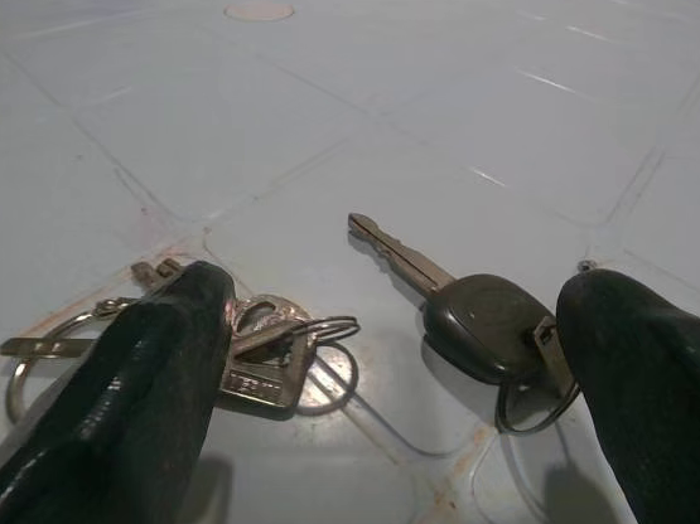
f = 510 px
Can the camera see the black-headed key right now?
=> Yes
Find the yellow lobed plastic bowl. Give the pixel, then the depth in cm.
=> I'd need a view that shows the yellow lobed plastic bowl, and this one doesn't.
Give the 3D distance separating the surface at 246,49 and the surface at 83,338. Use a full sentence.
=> The surface at 246,49 and the surface at 83,338 sit about 19.9 centimeters from each other.
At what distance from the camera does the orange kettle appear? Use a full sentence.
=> I can't answer that: there isn't an orange kettle in the photo.
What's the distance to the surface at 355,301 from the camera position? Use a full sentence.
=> The surface at 355,301 appears at a camera distance of 14.1 centimeters.
